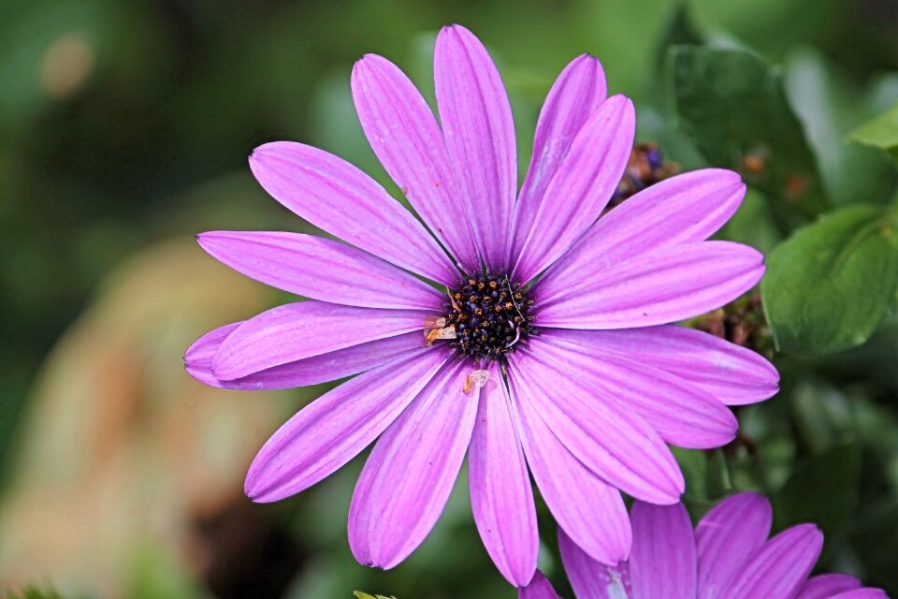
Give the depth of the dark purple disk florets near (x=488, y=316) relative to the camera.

approx. 6.7 inches

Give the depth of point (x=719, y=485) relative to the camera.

approx. 6.6 inches

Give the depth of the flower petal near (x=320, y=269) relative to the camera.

approx. 6.2 inches

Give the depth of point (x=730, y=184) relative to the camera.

approx. 5.9 inches

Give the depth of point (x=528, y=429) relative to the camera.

approx. 6.2 inches

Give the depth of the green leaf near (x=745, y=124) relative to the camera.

approx. 7.6 inches

